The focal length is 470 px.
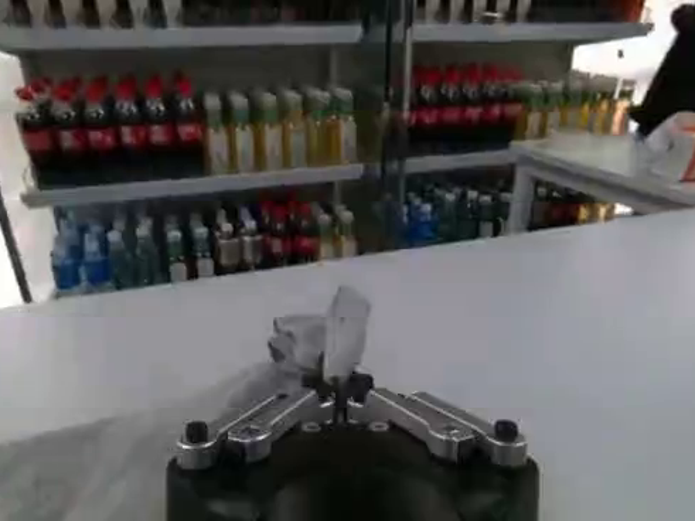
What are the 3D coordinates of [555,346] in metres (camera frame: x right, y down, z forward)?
(0.181, 0.075, 0.423)

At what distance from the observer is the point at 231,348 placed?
15.90 inches

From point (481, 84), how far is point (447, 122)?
0.154 m

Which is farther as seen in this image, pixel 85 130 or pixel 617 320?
pixel 85 130

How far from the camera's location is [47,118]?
3.485ft

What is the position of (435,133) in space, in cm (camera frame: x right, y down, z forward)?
(26.0, -38.1, 143.9)

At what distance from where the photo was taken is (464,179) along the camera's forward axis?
1698 millimetres

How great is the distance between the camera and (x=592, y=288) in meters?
0.527

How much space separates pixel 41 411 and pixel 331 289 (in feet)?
0.946

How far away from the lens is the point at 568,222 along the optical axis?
1.703 meters

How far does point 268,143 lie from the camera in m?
1.259

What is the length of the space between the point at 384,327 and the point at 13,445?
305 mm

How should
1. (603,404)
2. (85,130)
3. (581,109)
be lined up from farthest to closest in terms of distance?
(581,109), (85,130), (603,404)

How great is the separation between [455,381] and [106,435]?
26.0 cm

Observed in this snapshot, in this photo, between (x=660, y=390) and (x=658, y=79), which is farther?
(x=658, y=79)

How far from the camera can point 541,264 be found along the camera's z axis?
1.911ft

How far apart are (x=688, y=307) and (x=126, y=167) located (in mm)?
1169

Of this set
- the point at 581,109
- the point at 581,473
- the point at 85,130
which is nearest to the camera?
the point at 581,473

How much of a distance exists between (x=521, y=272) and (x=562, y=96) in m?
1.209

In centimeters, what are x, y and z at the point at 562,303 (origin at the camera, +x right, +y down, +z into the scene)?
(21.9, 4.4, 49.6)

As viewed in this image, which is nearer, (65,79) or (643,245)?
(643,245)

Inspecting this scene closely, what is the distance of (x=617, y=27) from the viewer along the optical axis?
59.34 inches

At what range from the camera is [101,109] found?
3.572ft
